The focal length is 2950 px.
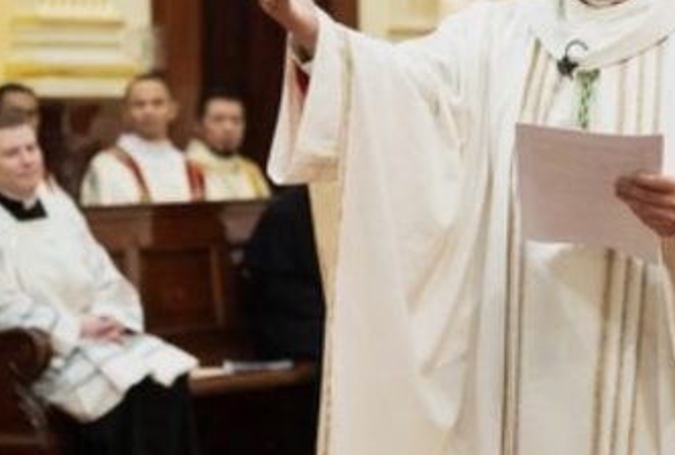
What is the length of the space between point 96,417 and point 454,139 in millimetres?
5168

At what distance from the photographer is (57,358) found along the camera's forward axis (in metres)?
10.0

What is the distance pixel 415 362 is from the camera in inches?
191

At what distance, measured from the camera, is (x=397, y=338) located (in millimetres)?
4826

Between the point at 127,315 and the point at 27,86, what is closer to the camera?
the point at 127,315

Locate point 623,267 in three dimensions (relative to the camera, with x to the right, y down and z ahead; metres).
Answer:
(0.48, 0.07, 4.90)

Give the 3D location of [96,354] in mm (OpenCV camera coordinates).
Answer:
(-813, 428, 9998)

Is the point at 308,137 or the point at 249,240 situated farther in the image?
the point at 249,240

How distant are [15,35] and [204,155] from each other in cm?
102

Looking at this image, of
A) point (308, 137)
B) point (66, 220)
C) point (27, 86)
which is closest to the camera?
point (308, 137)

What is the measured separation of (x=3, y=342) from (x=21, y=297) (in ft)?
0.55

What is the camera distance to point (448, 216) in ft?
16.0

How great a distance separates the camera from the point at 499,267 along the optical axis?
494cm

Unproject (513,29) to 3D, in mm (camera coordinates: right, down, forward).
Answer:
(303, -342, 5066)

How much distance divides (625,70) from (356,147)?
53 cm

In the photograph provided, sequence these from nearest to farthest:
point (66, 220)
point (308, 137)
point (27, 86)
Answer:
point (308, 137)
point (66, 220)
point (27, 86)

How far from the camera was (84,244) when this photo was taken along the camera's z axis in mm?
10228

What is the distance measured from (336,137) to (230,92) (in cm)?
904

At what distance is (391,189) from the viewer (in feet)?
15.8

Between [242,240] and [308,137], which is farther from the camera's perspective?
[242,240]

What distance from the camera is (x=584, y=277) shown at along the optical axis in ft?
16.1

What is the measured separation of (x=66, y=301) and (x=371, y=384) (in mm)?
5392

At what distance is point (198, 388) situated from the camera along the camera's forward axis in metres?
10.6
